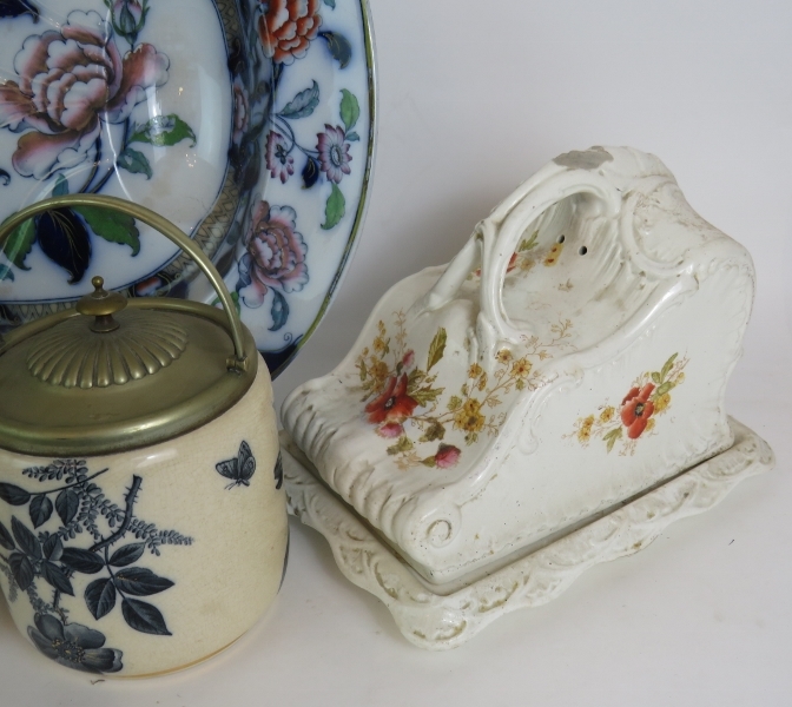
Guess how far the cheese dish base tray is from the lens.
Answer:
About 0.676 m
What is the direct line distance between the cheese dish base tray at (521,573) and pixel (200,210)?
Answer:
About 0.270 m
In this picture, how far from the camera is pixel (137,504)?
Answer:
About 0.591 m
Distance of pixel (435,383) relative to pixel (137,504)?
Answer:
About 0.172 m
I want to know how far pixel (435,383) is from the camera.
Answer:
About 0.698 m
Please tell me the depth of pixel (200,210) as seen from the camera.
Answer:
About 0.785 m
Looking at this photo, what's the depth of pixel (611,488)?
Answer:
About 0.710 m
